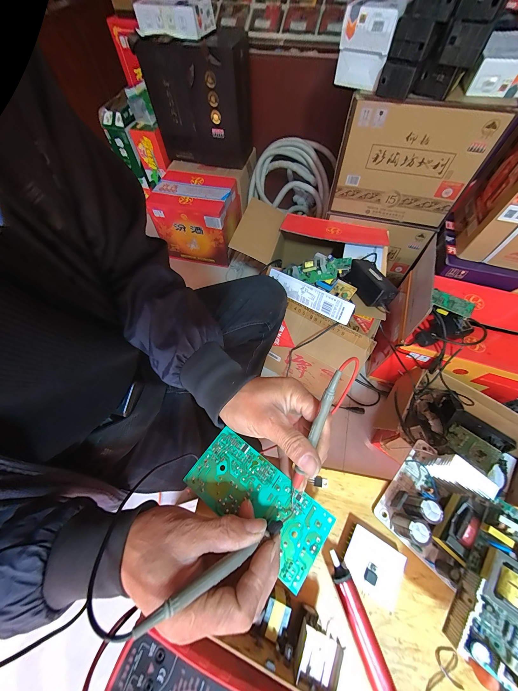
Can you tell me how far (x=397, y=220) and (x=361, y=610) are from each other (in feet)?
3.300

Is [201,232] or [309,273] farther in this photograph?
[201,232]

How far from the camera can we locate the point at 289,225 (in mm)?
898

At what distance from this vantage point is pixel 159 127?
3.312ft

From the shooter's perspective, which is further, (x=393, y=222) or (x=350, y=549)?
(x=393, y=222)

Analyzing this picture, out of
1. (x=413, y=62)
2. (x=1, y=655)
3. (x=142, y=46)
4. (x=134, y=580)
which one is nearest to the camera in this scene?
(x=134, y=580)

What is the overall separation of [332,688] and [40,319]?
369 mm

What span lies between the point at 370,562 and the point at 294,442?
0.499ft

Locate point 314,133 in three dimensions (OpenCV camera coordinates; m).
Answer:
(0.234, -0.887, 1.031)

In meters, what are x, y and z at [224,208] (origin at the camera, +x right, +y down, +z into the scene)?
(-0.140, -0.559, 1.002)

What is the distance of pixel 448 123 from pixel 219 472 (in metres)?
0.935

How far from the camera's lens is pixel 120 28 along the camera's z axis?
3.011ft

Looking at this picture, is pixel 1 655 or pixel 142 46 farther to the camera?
pixel 142 46

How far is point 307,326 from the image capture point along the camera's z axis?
0.648 meters

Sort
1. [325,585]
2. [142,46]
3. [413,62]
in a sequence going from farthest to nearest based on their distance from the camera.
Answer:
[142,46]
[413,62]
[325,585]

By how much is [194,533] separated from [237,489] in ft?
0.227

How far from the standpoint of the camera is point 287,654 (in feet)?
0.659

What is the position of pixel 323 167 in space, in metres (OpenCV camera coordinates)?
(0.288, -0.788, 1.090)

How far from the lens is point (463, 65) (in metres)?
0.531

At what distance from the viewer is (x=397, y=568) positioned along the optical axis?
9.70 inches

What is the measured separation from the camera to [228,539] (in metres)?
0.200

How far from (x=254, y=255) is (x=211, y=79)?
2.007ft

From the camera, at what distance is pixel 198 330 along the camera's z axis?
281mm
